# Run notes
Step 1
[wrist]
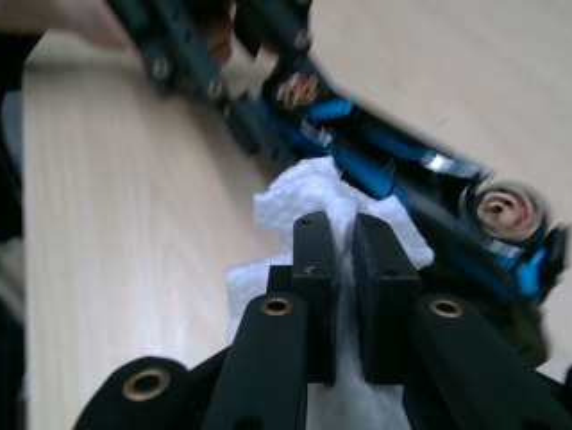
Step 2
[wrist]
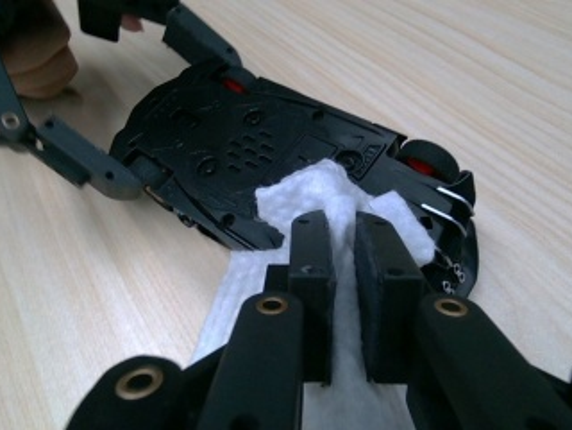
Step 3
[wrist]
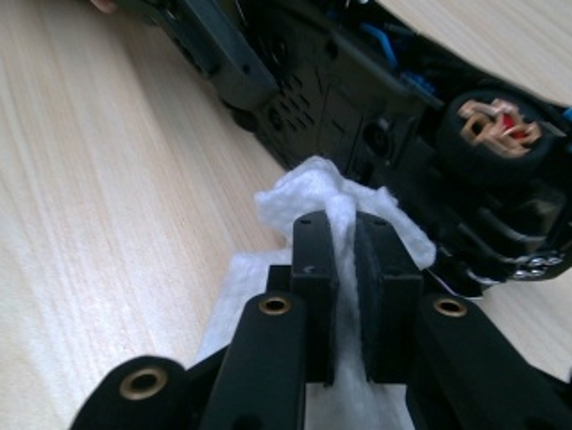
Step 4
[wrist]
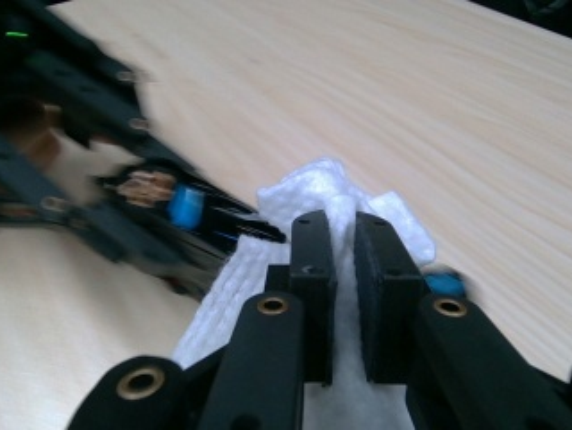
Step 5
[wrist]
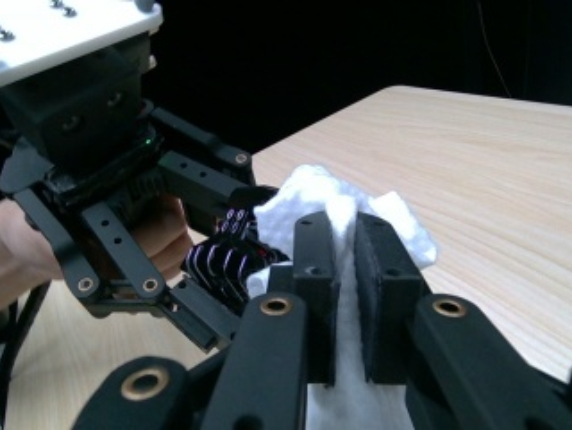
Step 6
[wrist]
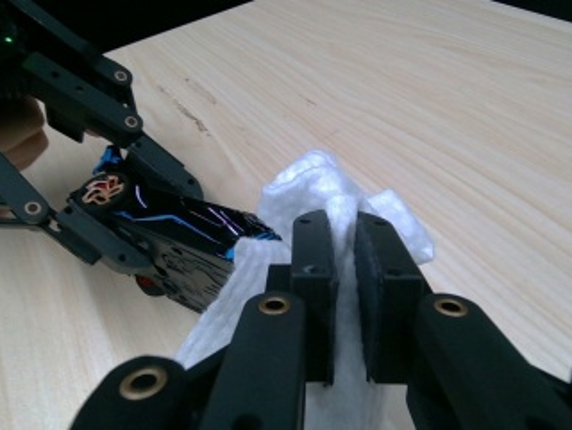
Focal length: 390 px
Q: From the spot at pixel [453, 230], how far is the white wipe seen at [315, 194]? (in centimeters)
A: 11.6 centimeters.
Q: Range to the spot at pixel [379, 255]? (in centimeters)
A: 7.9 centimeters.
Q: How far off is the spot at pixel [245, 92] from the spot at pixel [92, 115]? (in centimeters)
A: 17.1 centimeters.
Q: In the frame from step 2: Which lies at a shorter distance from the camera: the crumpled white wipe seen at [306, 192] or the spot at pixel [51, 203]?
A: The crumpled white wipe seen at [306, 192].
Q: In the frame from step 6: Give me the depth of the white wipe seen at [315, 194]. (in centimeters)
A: 12.2 centimeters.
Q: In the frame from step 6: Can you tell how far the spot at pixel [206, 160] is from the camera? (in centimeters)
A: 26.7 centimeters.
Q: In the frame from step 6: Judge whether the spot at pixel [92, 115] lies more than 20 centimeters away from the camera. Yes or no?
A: No.
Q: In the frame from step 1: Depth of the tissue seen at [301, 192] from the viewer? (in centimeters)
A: 11.2 centimeters.
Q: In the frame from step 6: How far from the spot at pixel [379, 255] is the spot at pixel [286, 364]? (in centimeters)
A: 3.3 centimeters.
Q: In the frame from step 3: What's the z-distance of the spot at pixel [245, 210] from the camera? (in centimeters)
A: 14.4 centimeters.
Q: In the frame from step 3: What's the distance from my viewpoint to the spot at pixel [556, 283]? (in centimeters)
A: 13.2 centimeters.
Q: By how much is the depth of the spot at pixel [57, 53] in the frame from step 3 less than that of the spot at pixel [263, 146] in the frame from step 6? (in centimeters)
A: 8.5 centimeters.
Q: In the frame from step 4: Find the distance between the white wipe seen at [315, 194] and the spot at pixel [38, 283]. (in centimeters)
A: 16.6 centimeters.
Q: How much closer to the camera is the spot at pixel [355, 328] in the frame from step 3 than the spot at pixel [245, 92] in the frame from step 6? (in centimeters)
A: 23.7 centimeters.
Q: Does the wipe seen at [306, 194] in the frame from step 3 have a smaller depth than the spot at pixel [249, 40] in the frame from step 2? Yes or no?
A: Yes.
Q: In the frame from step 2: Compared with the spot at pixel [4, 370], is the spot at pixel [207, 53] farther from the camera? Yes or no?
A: Yes.
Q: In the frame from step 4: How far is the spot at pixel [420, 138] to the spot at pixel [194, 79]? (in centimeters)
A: 18.1 centimeters.
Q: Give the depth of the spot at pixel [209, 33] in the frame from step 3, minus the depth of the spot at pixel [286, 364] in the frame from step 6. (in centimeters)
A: 6.5 centimeters.
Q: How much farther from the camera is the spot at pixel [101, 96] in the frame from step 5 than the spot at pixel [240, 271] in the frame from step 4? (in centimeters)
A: 2.5 centimeters.
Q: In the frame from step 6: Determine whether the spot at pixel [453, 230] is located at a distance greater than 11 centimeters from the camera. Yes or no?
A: Yes.
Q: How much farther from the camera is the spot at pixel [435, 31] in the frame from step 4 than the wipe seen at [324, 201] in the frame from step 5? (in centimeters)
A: 25.2 centimeters.
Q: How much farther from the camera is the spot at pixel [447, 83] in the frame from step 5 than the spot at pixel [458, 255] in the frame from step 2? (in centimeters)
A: 116.6 centimeters.
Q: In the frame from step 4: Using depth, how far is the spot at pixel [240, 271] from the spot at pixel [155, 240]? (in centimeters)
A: 4.7 centimeters.
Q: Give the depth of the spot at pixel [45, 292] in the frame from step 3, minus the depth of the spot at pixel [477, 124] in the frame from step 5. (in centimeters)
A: -31.9 centimeters.
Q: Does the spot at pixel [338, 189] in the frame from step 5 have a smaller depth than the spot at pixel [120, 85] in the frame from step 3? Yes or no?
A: Yes.
